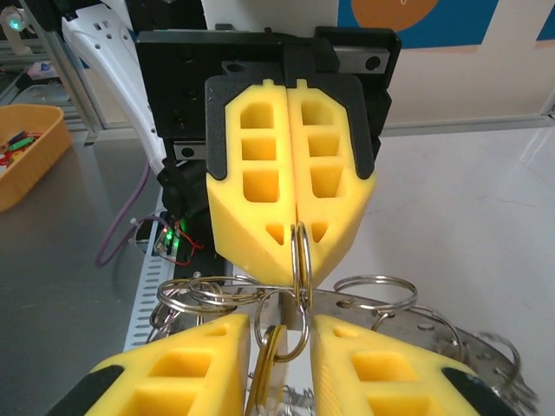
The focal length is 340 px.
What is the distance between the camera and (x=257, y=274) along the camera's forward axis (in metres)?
0.101

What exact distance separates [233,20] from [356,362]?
0.134m

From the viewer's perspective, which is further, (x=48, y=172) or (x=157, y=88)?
(x=48, y=172)

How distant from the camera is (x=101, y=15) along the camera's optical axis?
1.260 ft

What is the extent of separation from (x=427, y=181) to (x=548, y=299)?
242 mm

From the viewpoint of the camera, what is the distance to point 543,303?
0.431 m

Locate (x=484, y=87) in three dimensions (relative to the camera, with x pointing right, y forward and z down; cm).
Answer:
(45.3, 73.4, -26.1)

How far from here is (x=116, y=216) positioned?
0.553 m

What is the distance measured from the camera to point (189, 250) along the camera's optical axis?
1.608 ft

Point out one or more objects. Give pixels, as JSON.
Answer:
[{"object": "large flat grey metal keyring", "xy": [416, 325]}, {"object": "yellow tag", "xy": [262, 368]}]

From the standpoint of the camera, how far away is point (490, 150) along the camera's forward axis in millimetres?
641

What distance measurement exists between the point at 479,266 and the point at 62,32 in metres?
0.600

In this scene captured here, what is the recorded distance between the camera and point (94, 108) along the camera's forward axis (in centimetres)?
69.4

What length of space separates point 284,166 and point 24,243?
1.895 ft

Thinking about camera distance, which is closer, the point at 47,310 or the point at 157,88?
the point at 157,88

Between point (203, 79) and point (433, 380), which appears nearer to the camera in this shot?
point (433, 380)

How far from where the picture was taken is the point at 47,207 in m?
0.571

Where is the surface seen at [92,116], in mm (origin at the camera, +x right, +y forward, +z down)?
(-381, 702, -190)
